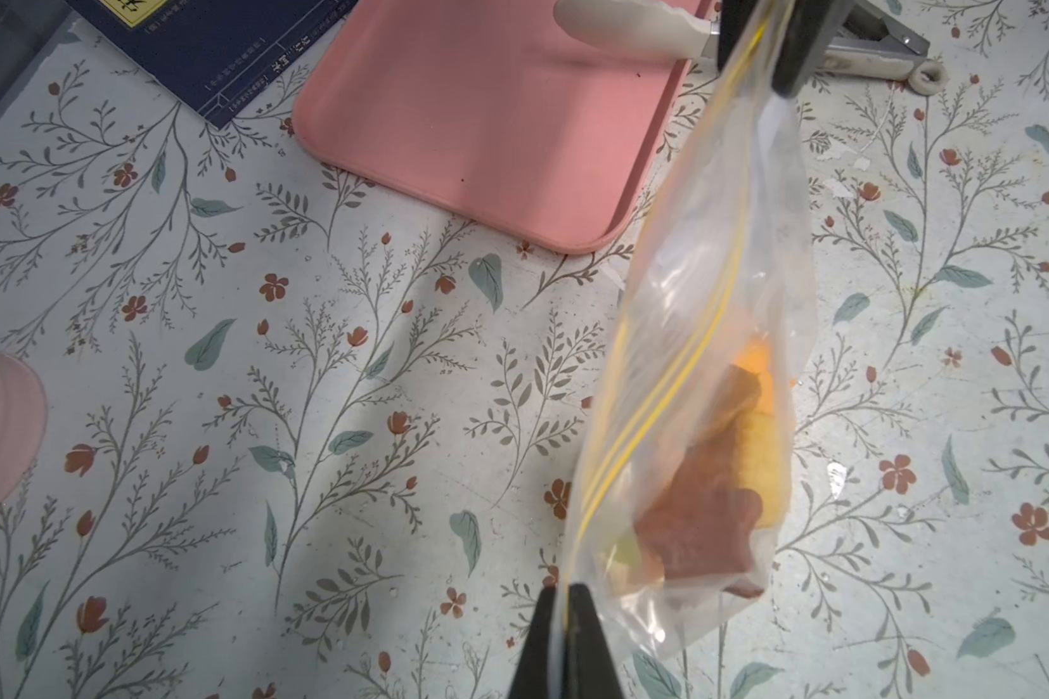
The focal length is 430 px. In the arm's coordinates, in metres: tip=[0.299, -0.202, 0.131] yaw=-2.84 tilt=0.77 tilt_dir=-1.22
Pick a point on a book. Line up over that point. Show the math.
Book: at (213, 38)
Spot straight below the gripper: (574, 552)
Gap right in the picture ≈ -0.237 m
Gap up in the picture ≈ 0.299 m
Picture right, in the arm's axes = (cos(yaw), sin(yaw)) = (cos(-2.84), sin(-2.84)) = (-0.955, -0.297)
Picture up, in the arm's axes = (-sin(yaw), cos(yaw)) = (0.297, -0.955)
Move = gap right * picture right + gap up * picture up = -0.237 * (-0.955, -0.297) + 0.299 * (0.297, -0.955) = (0.315, -0.215) m
New position = tip + move = (0.299, -0.202) + (0.315, -0.215) = (0.614, -0.417) m
Length of the move = sqrt(0.315^2 + (-0.215)^2) = 0.381 m
Lined up before moving (within 0.02 m)? 0.381 >= 0.02, so no
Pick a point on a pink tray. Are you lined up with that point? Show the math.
Pink tray: at (457, 102)
Spot straight below the gripper: (574, 552)
Gap right in the picture ≈ -0.072 m
Gap up in the picture ≈ 0.252 m
Picture right, in the arm's axes = (cos(yaw), sin(yaw)) = (cos(-2.84), sin(-2.84)) = (-0.955, -0.297)
Picture up, in the arm's axes = (-sin(yaw), cos(yaw)) = (0.297, -0.955)
Move = gap right * picture right + gap up * picture up = -0.072 * (-0.955, -0.297) + 0.252 * (0.297, -0.955) = (0.144, -0.219) m
New position = tip + move = (0.299, -0.202) + (0.144, -0.219) = (0.443, -0.421) m
Length of the move = sqrt(0.144^2 + (-0.219)^2) = 0.262 m
Lined up (within 0.02 m)? 0.262 >= 0.02, so no
